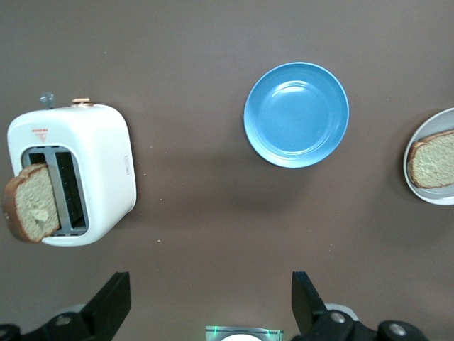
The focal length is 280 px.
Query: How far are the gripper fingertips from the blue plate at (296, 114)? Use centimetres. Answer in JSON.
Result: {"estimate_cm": 43.9}
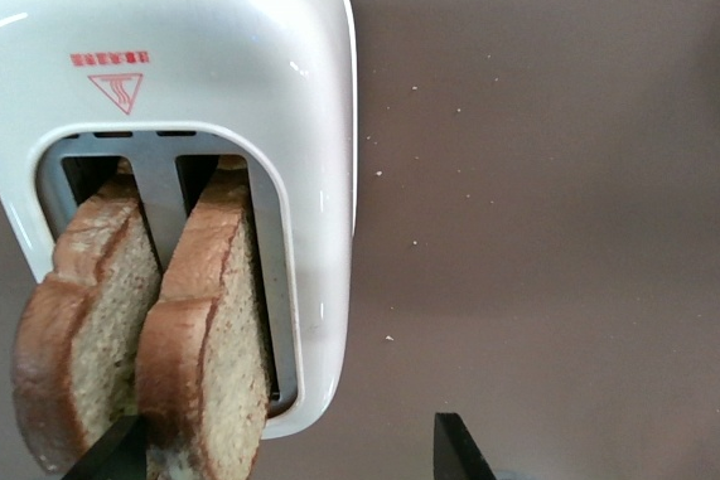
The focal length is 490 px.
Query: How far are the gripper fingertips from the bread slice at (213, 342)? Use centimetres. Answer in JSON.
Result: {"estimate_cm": 4.1}
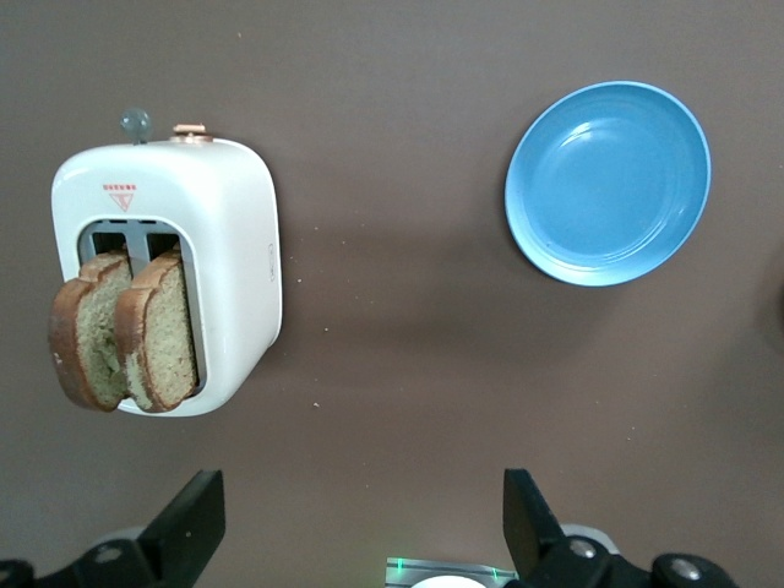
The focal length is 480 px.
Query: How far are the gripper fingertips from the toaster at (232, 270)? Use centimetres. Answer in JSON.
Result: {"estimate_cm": 25.9}
